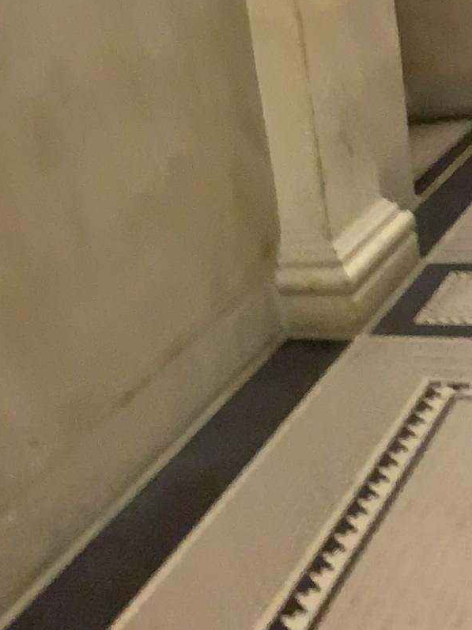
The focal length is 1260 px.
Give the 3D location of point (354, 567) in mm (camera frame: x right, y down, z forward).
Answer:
(247, 525, 2714)

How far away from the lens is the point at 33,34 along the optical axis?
2.82m

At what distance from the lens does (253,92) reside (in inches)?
152

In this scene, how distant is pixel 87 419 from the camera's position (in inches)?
121

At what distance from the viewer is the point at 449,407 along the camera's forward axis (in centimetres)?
340

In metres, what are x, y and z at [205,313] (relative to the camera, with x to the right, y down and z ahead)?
(-0.09, -0.01, 3.64)

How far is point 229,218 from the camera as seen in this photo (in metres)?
3.77

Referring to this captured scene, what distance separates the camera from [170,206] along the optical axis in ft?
11.3

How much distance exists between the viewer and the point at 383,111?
480 centimetres

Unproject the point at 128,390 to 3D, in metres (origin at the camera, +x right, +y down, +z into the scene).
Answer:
(-0.28, 0.19, 3.26)

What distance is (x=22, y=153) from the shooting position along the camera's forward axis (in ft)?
9.16

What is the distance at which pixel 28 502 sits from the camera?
2.87 metres
